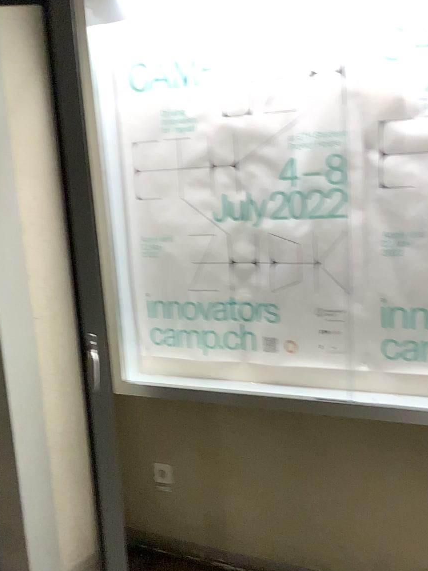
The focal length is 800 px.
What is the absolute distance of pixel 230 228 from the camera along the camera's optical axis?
284 cm

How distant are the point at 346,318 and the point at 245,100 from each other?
0.81m

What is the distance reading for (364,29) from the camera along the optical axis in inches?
98.2

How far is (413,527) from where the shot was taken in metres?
2.71

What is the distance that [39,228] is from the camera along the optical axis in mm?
2483

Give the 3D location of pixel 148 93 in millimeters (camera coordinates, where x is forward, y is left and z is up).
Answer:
(2913, 237, 688)

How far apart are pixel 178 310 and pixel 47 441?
68cm

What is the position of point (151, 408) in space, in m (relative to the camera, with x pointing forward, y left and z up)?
(3.18, 0.25, -0.49)

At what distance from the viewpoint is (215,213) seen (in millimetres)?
2863

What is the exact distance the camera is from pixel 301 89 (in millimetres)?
2628

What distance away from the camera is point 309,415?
282 centimetres

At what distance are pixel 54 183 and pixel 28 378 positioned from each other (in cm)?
77

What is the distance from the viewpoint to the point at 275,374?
2842 millimetres

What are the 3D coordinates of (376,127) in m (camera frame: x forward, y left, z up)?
(2.53, -0.51, 0.49)

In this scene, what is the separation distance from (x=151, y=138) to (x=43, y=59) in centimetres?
64

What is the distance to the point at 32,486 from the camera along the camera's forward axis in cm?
282
